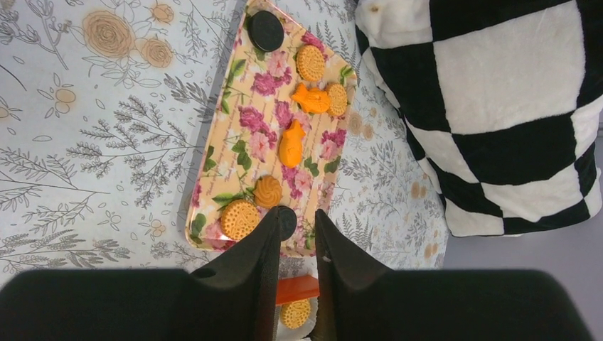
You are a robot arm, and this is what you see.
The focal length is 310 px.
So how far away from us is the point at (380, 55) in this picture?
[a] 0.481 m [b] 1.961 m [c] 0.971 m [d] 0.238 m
[a]
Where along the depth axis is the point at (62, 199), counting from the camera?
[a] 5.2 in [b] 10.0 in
[b]
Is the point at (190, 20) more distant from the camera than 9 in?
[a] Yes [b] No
[a]
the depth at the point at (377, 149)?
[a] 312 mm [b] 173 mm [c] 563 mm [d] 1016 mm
[c]
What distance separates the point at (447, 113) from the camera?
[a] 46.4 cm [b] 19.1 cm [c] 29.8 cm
[a]
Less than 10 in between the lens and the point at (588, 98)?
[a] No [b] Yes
[a]
